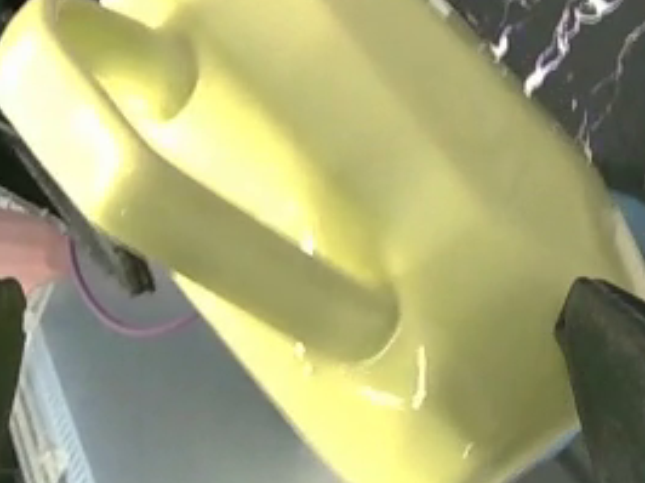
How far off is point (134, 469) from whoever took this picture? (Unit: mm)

About 815 millimetres from the camera.

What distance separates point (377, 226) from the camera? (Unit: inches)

6.0 inches, roughly.

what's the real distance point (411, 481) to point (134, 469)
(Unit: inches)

approx 27.4 inches

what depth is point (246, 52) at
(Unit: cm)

It's roughly 16.3 centimetres from the lens.

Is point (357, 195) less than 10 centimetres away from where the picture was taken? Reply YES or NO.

NO

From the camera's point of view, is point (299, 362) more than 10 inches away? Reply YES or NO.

NO

